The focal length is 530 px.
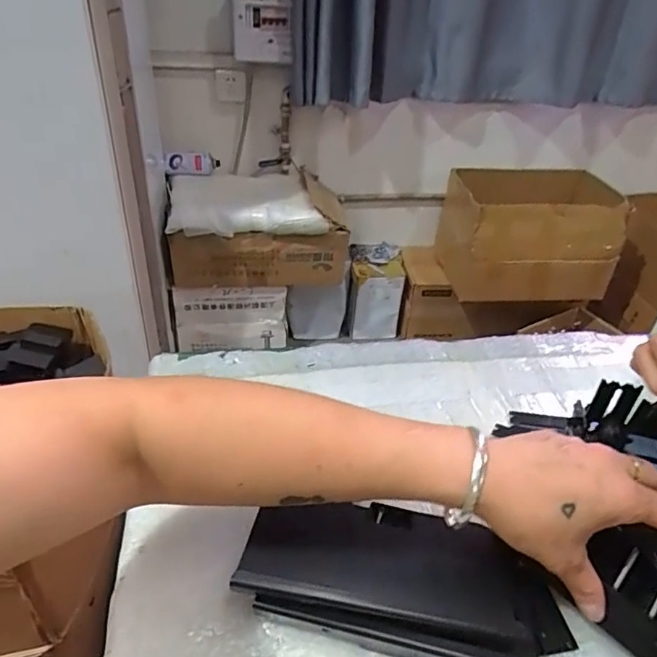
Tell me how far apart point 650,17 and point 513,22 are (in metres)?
0.373

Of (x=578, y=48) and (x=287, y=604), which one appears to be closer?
(x=287, y=604)

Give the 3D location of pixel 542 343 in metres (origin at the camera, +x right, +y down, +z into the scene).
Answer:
(0.233, 0.017, 0.581)

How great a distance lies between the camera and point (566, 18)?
4.975 feet

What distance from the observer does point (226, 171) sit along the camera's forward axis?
1638mm

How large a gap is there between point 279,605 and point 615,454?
0.705ft

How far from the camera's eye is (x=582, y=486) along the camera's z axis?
290 mm

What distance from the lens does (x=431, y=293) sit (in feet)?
5.762

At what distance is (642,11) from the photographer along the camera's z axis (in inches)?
58.68

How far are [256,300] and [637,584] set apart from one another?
1.423 metres

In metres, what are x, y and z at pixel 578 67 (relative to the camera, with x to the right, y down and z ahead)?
(0.744, -0.778, 1.595)

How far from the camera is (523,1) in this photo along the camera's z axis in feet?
4.919

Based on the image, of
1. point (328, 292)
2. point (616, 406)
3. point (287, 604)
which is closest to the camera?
point (287, 604)

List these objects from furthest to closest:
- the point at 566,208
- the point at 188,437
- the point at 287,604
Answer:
1. the point at 566,208
2. the point at 287,604
3. the point at 188,437

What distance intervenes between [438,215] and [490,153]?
10.14 inches

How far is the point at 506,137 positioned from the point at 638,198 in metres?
0.536

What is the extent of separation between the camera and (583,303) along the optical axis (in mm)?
1715

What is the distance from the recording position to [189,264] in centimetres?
154.2

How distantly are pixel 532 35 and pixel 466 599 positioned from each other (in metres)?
1.663

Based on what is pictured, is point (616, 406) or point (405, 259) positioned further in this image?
point (405, 259)

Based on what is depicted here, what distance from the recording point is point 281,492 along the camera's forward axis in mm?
286

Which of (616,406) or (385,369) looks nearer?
(616,406)

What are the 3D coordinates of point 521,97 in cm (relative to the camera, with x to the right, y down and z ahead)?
(59.8, -71.4, 165.6)
